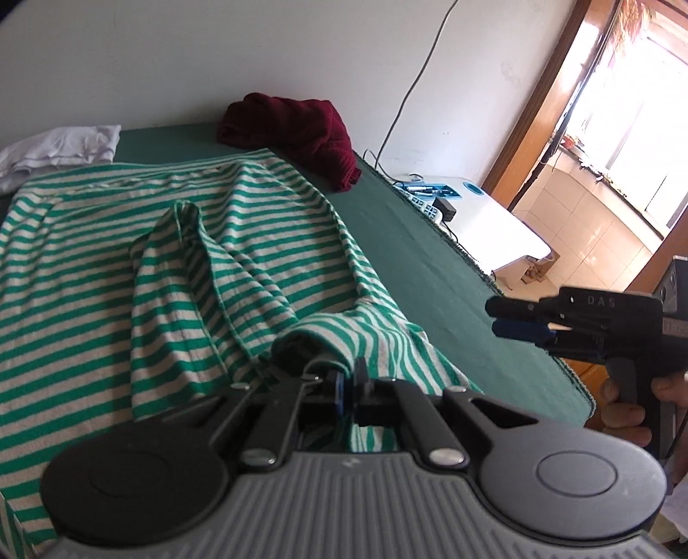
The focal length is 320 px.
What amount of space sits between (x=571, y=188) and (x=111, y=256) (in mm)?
2714

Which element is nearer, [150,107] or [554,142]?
[150,107]

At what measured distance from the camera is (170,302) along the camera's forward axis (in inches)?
8.99

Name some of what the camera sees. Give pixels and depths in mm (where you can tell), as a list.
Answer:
- striped garment (108, 267): 242 mm
- white garment (56, 148)
- green-covered bench (430, 241): 474 mm
- maroon garment (297, 129): 522 mm

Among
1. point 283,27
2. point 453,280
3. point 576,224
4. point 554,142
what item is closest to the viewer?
point 453,280

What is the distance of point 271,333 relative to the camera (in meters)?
0.243

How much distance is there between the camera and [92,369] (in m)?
0.176

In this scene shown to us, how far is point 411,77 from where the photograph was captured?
29.21 inches

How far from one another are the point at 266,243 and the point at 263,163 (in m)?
0.203

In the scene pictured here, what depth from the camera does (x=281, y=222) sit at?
382 mm

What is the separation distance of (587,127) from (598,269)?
3.606 feet

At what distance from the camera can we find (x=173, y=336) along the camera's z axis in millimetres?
209

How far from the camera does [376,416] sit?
0.095 m

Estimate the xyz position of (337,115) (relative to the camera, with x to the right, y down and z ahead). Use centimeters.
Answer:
(-3.7, -35.9, 60.5)

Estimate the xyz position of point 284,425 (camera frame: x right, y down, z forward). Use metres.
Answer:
(-0.017, 0.033, 0.070)

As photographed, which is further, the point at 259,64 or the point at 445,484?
the point at 259,64

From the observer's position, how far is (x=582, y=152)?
1602 mm

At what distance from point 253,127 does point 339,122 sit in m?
0.167
